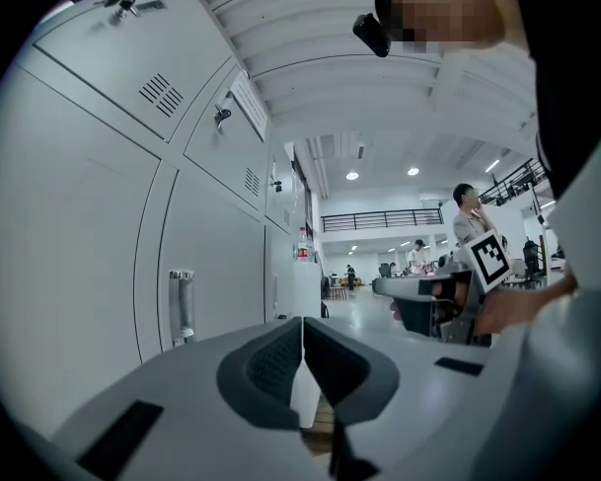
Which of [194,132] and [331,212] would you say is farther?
[331,212]

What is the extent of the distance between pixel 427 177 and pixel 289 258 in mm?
7176

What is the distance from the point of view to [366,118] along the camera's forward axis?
49.08 inches

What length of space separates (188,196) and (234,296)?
208 millimetres

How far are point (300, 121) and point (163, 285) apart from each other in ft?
5.571

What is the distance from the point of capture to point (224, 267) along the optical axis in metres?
0.266

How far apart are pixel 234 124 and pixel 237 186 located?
0.169 metres

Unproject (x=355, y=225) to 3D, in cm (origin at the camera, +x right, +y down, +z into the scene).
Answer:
(223.8, -60.6, 583.3)

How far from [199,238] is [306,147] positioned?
4.709 meters

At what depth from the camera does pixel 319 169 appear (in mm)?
5017

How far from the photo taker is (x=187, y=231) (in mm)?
195

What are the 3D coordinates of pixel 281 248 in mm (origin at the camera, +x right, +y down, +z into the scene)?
(-74, 31, 583)

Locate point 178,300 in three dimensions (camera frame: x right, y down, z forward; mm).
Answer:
(-168, 82, 162)

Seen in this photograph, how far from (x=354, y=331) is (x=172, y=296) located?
8.60 inches

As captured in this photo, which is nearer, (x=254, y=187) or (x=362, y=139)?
(x=254, y=187)

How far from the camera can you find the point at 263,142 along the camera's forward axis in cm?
47.5

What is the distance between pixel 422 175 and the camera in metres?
4.729

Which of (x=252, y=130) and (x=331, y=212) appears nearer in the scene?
(x=252, y=130)

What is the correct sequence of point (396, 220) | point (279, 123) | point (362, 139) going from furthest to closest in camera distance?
point (396, 220), point (362, 139), point (279, 123)

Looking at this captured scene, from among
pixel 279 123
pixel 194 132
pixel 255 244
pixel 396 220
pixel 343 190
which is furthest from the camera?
pixel 343 190

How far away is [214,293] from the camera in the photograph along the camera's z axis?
0.760ft

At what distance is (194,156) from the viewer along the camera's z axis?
0.205m

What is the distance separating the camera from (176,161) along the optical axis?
0.560ft
